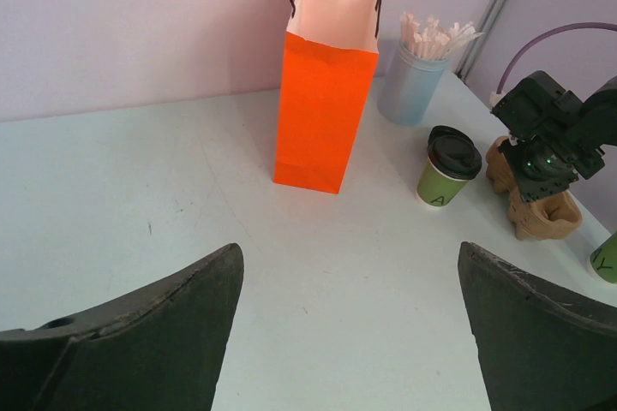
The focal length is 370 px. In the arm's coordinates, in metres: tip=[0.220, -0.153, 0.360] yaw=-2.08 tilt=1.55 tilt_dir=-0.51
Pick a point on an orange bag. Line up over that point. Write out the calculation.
Orange bag: at (315, 103)
Going straight down, the gripper lands at: (286, 409)
Error right in the picture: about -0.011 m (measured in the arm's xy plane; from this camera angle, the point appears right of the landing spot)
Error up in the picture: about 0.329 m
Picture right, in the arm's axes = (cos(yaw), sin(yaw)) = (cos(-2.08), sin(-2.08)) = (-0.487, -0.873)
Picture up, in the arm's axes = (-sin(yaw), cos(yaw)) = (0.873, -0.487)
Move = error right * picture right + error up * picture up = -0.011 * (-0.487, -0.873) + 0.329 * (0.873, -0.487) = (0.293, -0.151) m
Target = tip + move = (0.220, -0.153) + (0.293, -0.151) = (0.513, -0.304) m
Distance to move = sqrt(0.293^2 + (-0.151)^2) = 0.330 m
Already lined up (within 0.02 m)? 0.330 >= 0.02, so no
